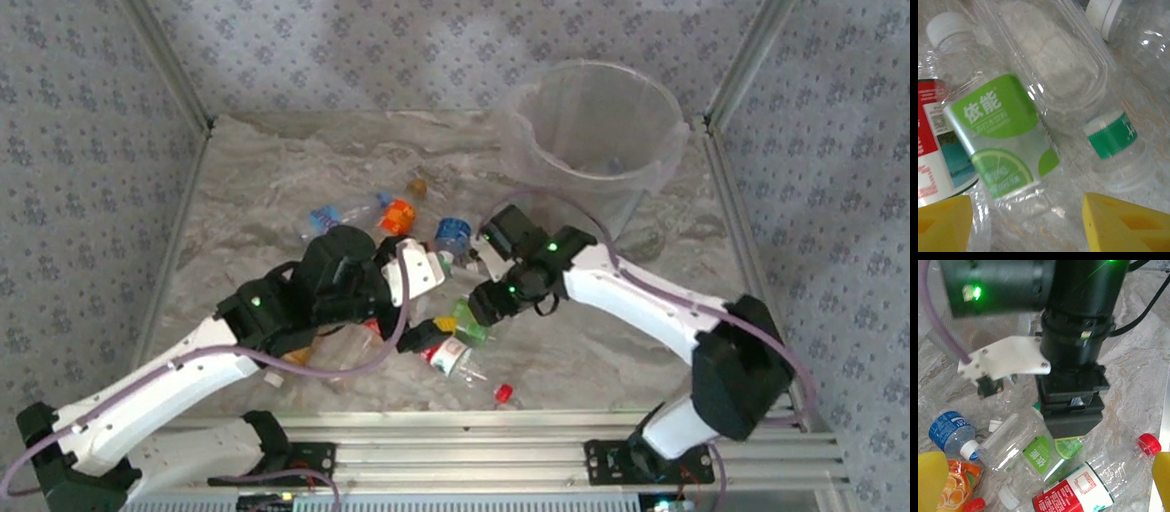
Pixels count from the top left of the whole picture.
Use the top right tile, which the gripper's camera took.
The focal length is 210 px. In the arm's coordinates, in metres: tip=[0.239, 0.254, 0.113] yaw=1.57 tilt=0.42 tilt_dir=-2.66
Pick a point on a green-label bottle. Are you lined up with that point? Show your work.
Green-label bottle: pixel (1000, 138)
Going straight down, the gripper lands at: (1039, 175)
Error right in the picture: about -0.025 m
Error up in the picture: about 0.025 m
Picture right, in the arm's axes = (cos(yaw), sin(yaw)) = (cos(1.57), sin(1.57)) = (0.001, 1.000)
Picture up, in the arm's axes = (-sin(yaw), cos(yaw)) = (-1.000, 0.001)
Move = error right * picture right + error up * picture up = -0.025 * (0.001, 1.000) + 0.025 * (-1.000, 0.001) = (-0.025, -0.025) m
Goal = tip + move = (0.239, 0.254) + (-0.025, -0.025) = (0.214, 0.229) m
Length of the move = sqrt((-0.025)^2 + (-0.025)^2) = 0.035 m
Lined up (within 0.02 m)? 0.035 >= 0.02, so no
